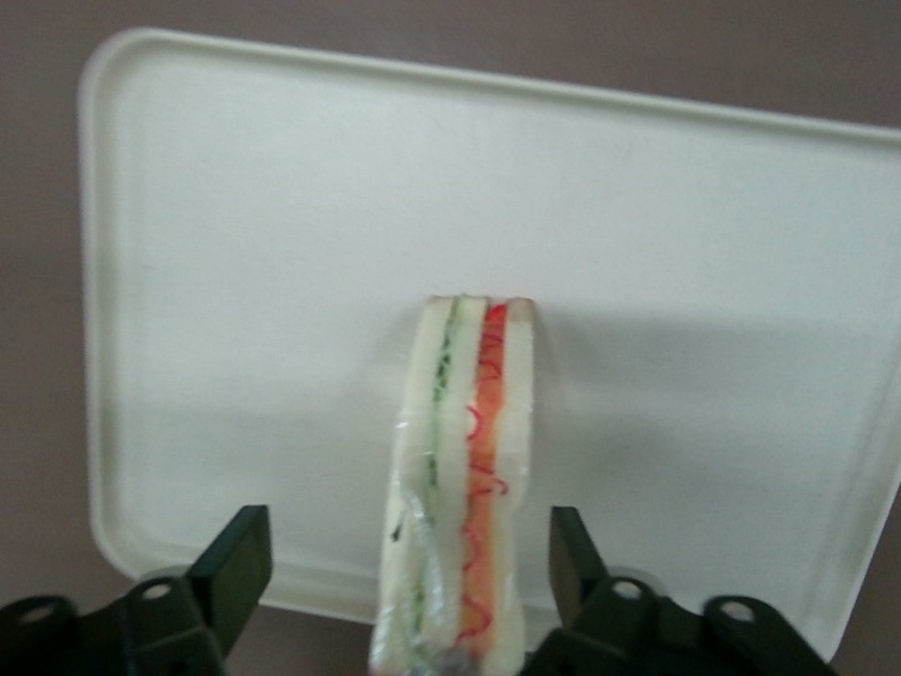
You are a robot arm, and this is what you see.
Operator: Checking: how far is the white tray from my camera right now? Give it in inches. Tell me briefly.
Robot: From the lens, the white tray is about 9.7 in away.
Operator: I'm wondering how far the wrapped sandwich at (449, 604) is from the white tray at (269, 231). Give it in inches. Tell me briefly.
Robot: From the white tray at (269, 231) to the wrapped sandwich at (449, 604) it is 6.9 in.
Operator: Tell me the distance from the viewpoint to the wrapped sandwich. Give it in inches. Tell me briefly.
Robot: The z-distance from the camera to the wrapped sandwich is 6.7 in.
